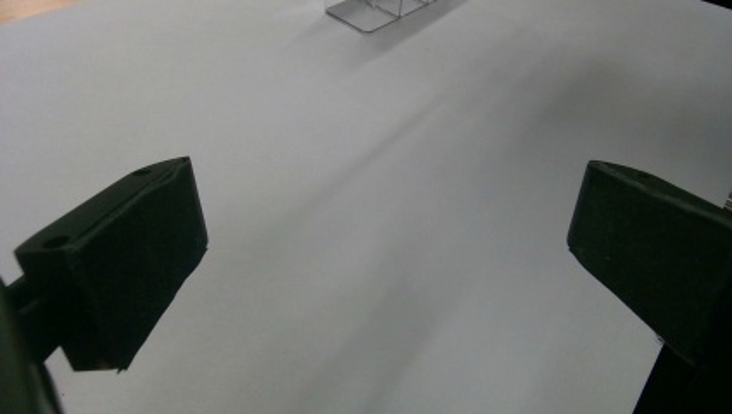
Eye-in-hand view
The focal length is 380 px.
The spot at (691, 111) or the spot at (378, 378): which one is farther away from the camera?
spot at (691, 111)
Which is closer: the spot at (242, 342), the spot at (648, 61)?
spot at (242, 342)
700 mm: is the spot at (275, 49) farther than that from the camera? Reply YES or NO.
NO
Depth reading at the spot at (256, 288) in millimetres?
185
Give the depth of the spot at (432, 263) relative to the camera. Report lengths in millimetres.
197
